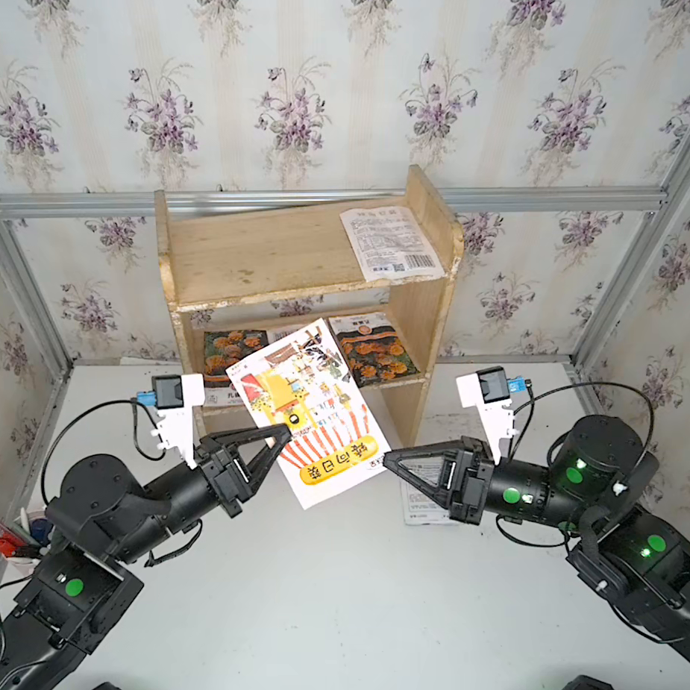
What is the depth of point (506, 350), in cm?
126.9
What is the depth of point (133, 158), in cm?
92.4
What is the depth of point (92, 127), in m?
0.889
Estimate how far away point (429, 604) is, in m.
0.885
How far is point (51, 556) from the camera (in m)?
0.503
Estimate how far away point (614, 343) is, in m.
1.179
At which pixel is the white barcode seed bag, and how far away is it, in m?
(384, 240), 0.782 m
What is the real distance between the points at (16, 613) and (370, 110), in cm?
85.4
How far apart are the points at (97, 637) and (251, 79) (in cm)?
80.3
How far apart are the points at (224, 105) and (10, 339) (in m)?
0.603
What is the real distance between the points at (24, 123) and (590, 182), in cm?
96.6
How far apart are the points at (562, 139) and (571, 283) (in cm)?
30.8
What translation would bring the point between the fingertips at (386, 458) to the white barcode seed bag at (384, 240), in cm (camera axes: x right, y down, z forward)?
2.9, -29.4, 21.3
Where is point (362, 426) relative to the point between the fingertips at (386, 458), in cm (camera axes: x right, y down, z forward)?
-2.5, -3.4, -0.4
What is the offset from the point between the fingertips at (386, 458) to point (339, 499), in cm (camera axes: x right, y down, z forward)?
-4.9, 4.4, 0.9
